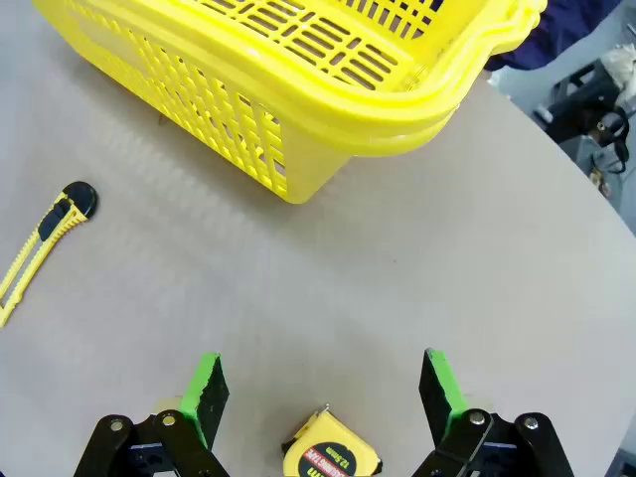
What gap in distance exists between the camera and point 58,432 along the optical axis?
0.204 metres

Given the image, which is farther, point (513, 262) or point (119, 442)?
point (513, 262)

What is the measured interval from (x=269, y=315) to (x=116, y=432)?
0.548 ft

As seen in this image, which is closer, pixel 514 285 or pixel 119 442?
pixel 119 442

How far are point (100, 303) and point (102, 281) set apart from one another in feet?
0.054

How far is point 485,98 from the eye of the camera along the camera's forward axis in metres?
0.311

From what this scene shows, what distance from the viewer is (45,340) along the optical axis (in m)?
0.217

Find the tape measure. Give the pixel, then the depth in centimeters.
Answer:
(330,456), 21.2 centimeters

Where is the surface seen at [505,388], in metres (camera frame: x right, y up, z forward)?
(0.157, -0.118, 0.260)

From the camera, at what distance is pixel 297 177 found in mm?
187

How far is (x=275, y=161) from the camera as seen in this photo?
0.580ft

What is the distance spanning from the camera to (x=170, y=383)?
22.8 centimetres

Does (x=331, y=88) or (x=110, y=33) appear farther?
(x=110, y=33)

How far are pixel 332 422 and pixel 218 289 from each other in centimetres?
12.0

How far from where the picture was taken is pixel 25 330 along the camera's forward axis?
21.5cm

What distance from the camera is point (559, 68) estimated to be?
1637 millimetres

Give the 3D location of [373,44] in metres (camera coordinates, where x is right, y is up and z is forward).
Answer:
(0.051, 0.190, 0.296)

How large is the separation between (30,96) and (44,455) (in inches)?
13.04
